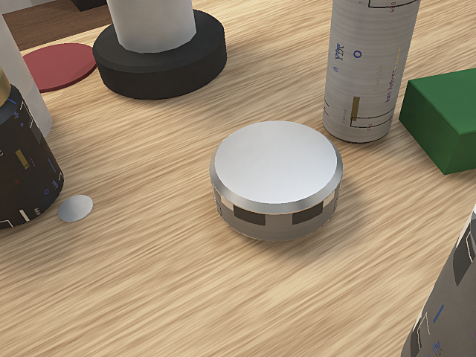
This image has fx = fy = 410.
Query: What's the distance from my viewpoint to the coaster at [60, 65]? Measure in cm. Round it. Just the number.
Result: 43
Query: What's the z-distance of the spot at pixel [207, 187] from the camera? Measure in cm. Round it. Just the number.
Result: 29
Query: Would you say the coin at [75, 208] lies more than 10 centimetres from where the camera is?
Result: yes
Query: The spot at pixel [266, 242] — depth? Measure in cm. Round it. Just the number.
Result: 26
